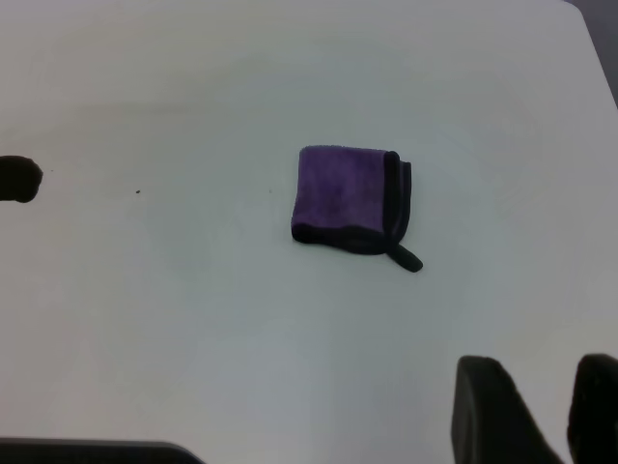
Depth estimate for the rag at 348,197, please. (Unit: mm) Maybe 568 millimetres.
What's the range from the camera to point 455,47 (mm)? Depth: 714 millimetres.
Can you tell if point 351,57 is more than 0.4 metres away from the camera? yes
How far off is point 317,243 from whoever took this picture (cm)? That's 55.9 centimetres.
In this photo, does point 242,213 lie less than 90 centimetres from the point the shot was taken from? yes
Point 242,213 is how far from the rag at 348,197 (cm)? 10.5 centimetres
